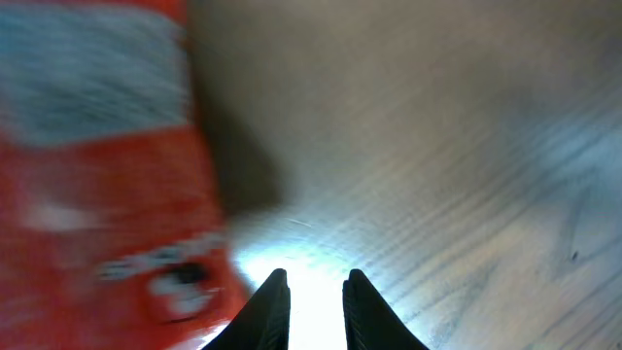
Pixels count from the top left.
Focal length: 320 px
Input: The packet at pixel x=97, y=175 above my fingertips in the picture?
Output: Yes.
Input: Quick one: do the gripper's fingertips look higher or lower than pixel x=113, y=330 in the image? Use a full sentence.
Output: In the image, the gripper's fingertips appear higher than pixel x=113, y=330.
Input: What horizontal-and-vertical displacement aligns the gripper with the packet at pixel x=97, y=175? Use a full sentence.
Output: The end effector points straight at the packet at pixel x=97, y=175 after shifting 57 mm to the left and 35 mm up.
